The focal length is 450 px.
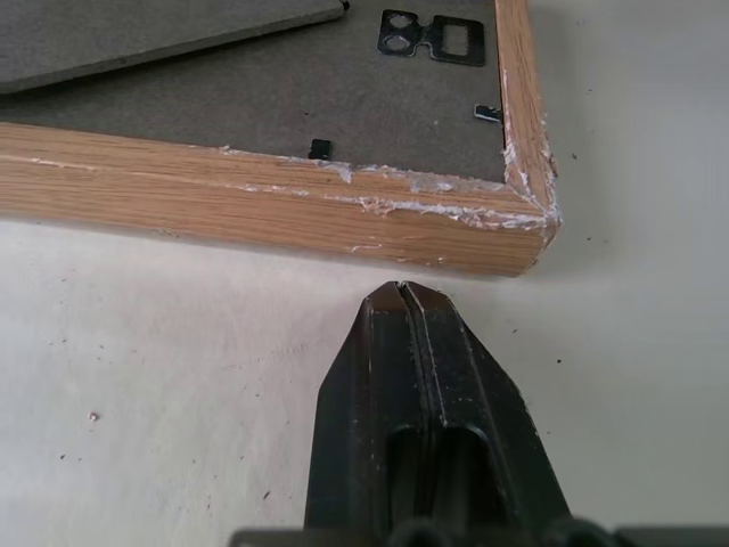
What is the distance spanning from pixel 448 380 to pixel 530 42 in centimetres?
10.1

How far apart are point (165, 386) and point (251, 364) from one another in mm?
18

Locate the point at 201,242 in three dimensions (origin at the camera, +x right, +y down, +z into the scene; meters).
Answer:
(-0.039, -0.008, 0.107)

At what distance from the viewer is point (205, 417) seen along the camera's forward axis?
90 mm

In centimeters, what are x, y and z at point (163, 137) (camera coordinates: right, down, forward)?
(-4.6, -3.1, 10.2)

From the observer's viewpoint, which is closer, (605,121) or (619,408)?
(619,408)

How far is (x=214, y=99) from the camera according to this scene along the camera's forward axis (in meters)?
0.107

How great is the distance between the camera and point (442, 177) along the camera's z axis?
0.090 m

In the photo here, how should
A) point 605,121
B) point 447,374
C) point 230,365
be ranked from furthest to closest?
1. point 605,121
2. point 230,365
3. point 447,374

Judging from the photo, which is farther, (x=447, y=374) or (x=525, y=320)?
(x=525, y=320)

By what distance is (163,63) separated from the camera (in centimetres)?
11.1

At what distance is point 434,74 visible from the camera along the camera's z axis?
0.378ft

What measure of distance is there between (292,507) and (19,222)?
0.092 meters

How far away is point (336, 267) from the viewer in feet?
0.347

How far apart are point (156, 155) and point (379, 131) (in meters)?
0.049

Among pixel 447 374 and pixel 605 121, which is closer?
pixel 447 374

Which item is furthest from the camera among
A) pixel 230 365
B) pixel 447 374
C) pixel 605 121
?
pixel 605 121

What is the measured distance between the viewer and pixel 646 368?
9.8cm

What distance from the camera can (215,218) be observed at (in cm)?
9.7

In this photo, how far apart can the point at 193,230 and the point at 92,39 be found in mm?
52

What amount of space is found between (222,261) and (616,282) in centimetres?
9.4

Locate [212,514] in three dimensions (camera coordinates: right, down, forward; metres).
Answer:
(-0.028, 0.044, 0.081)

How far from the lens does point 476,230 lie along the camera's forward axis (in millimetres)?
91
